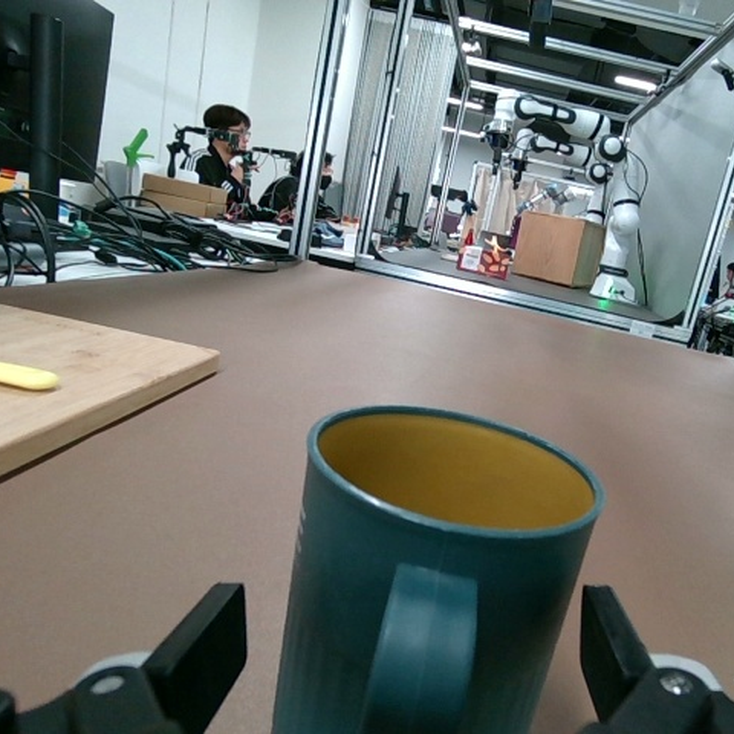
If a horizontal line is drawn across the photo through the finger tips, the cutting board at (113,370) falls above it.
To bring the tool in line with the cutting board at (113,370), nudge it left.
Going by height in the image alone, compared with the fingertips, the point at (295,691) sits lower.
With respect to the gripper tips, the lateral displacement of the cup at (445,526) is 0.9 cm right.
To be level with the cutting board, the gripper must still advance 23.2 cm.
